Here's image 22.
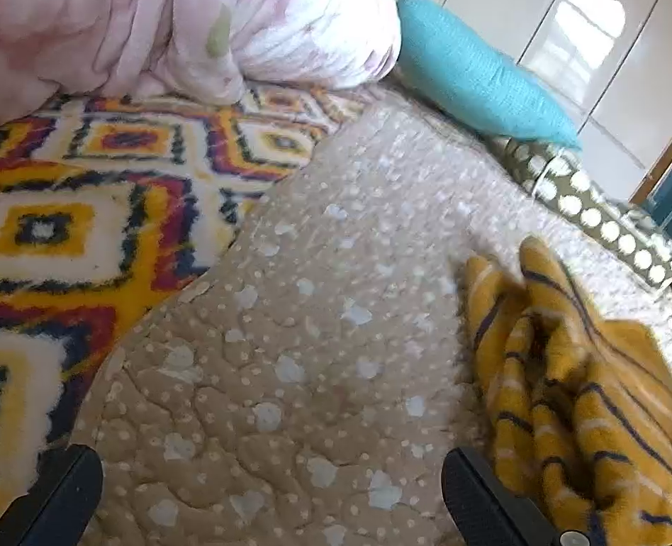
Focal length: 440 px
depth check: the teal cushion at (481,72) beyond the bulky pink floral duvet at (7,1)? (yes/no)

Yes

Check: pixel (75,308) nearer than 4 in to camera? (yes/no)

No

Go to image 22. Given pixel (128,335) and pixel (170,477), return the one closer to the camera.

pixel (170,477)

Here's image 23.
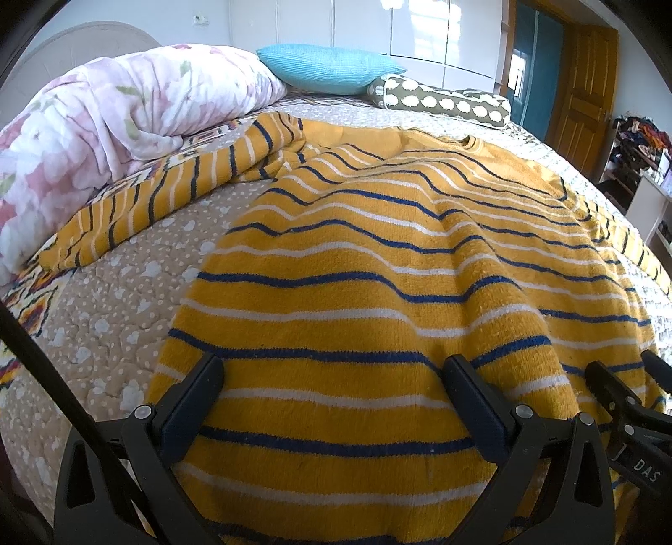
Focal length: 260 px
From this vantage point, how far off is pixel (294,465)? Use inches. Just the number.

3.2

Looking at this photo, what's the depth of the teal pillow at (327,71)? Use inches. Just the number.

21.5

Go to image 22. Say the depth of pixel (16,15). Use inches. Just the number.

6.5

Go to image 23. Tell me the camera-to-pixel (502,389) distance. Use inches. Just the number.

3.4

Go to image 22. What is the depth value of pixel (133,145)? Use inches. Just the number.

10.7

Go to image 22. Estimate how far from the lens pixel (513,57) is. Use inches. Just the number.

70.8

